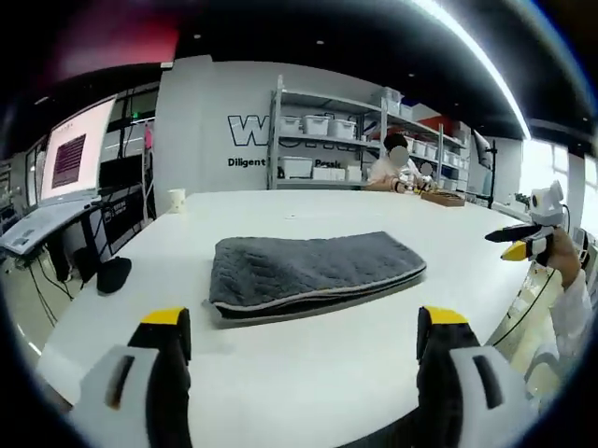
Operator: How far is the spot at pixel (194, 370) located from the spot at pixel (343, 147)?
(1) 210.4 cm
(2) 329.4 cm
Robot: 2
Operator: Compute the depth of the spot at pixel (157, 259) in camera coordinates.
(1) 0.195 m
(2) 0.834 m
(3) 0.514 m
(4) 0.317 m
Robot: 4
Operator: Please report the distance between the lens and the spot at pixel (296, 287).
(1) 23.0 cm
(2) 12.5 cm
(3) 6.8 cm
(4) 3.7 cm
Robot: 1
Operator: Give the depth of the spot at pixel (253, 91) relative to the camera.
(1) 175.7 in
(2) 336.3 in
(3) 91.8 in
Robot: 3
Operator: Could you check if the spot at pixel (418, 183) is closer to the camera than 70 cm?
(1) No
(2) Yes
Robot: 1
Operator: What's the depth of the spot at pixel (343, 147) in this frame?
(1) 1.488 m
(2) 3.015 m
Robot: 2
